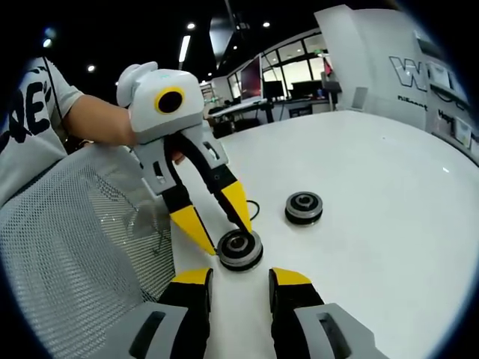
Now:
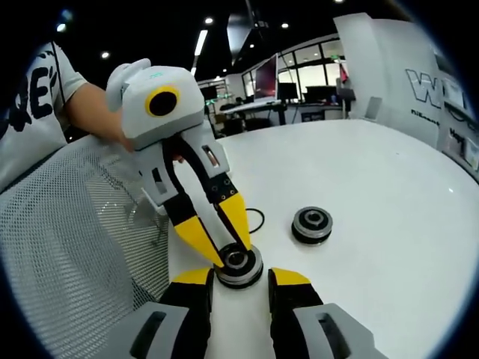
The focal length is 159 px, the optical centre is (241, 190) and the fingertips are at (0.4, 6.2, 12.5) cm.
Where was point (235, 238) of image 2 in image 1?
[237, 223]
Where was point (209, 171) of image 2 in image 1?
[211, 163]
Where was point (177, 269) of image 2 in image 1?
[177, 268]
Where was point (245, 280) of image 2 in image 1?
[245, 261]
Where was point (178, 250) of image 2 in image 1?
[178, 246]
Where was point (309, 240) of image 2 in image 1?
[301, 221]
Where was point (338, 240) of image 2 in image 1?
[329, 222]
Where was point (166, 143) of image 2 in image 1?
[167, 141]
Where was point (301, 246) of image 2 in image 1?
[295, 227]
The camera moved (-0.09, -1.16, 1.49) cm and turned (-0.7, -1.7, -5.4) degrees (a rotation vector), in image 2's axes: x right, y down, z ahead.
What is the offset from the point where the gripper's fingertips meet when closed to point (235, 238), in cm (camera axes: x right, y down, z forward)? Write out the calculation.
In image 1: (237, 223)
Lens distortion: small
Corrected for the turn = (237, 223) rotated by (0.7, 1.7, 5.4) degrees = (239, 221)
Disparity in y = 221 - 238 = -17 px
Pixels from centre = 221 - 190 = 31 px
Depth = (focal length * move down - pixels from centre * move ahead) / disparity = (159 * (-1.16) - 31 * 1.49) / (-17) = (-184.44 - 46.19) / (-17) = -230.63 / (-17) = 13.6 cm
Right of the camera = (x - centre x) * depth / focal length = (235 - 241) * 13.6 / 159 = -0.5 cm
Down from the camera = (y - centre y) * depth / focal length = (238 - 190) * 13.6 / 159 = 4.1 cm
From the fingertips = (right, down, depth) - fingertips = (-0.5, 4.1, 13.6) - (0.4, 6.2, 12.5) = (-0.9, -2.1, 1.1) cm
Between the fingers? no
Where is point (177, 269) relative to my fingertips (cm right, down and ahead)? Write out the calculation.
In image 1: (177, 268)
Lens distortion: too large to triangulate
Estimated depth: about 14.0 cm
Right of the camera: about -6.6 cm
Down from the camera: about 8.2 cm
From the fingertips = (right, down, depth) - fingertips = (-6.6, 8.2, 14.0) - (0.4, 6.2, 12.5) = (-7.0, 2.0, 1.5) cm
Between the fingers? no
